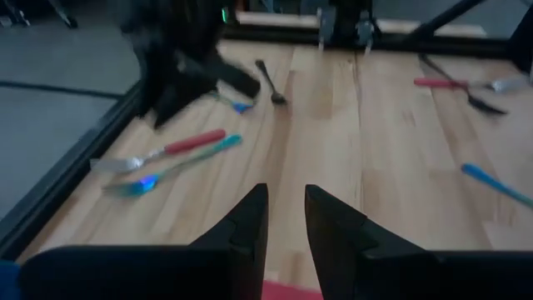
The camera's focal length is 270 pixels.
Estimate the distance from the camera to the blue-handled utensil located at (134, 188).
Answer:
36.4 cm
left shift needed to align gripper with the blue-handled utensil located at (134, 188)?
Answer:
yes
